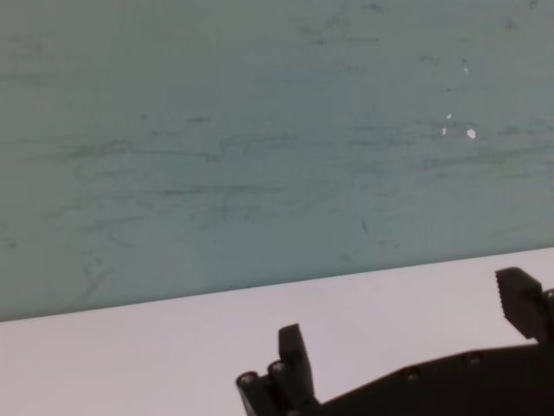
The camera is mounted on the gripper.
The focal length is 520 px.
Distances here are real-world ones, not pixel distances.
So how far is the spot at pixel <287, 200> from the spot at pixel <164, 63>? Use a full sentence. The spot at pixel <164, 63> lies at a distance from the spot at pixel <287, 200> of about 15.9 cm.
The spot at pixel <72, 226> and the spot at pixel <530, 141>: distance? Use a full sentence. The direct distance between the spot at pixel <72, 226> and the spot at pixel <530, 141> works out to 42.9 cm.
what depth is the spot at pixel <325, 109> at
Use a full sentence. The spot at pixel <325, 109> is at a depth of 46.3 cm.
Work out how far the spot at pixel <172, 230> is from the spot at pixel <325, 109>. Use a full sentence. The estimated distance from the spot at pixel <325, 109> to the spot at pixel <172, 230> is 17.6 cm.
